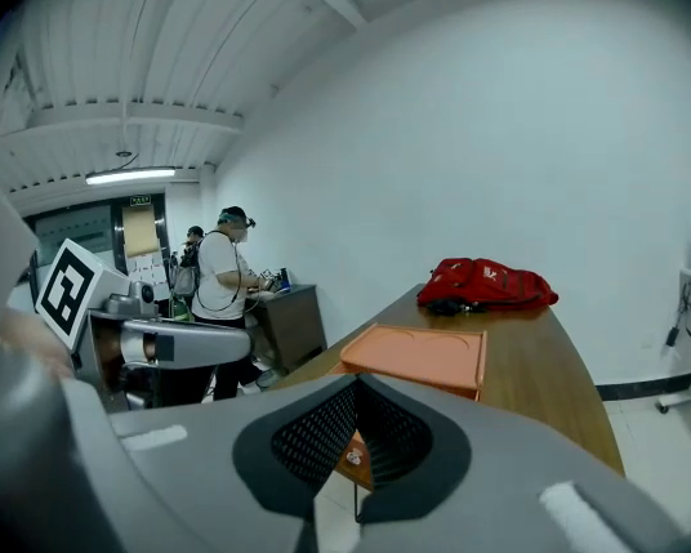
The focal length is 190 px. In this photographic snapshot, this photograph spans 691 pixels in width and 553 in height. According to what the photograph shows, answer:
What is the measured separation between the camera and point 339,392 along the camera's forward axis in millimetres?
85

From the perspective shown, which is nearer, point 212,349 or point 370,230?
point 212,349

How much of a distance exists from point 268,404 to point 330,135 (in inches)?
61.98

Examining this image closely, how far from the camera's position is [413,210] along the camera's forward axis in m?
1.00

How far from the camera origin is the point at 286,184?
64.39 inches

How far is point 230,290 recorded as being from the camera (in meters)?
1.08

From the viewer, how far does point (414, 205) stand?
0.98 m

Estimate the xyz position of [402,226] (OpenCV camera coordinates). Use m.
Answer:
(0.321, -0.287, 1.057)

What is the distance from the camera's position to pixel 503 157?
654mm

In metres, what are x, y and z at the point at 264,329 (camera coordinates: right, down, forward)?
(-0.636, 0.410, 1.453)

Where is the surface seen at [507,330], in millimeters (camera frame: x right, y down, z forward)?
(417, 138, 398)

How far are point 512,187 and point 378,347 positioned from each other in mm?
928

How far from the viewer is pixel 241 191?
2239 millimetres

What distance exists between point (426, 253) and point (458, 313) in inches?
19.91

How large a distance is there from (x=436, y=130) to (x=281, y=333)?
1.63m

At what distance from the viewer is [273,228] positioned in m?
1.89

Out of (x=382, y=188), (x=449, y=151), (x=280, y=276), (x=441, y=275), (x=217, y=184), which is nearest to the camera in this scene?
(x=441, y=275)

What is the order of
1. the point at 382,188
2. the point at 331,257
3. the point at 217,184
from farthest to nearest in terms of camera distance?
the point at 217,184 → the point at 331,257 → the point at 382,188

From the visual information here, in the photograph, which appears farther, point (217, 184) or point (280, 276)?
point (217, 184)

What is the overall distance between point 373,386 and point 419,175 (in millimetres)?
1097

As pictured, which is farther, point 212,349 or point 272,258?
point 272,258

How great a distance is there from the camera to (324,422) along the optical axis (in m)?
0.07

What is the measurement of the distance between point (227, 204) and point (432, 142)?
2.85 meters
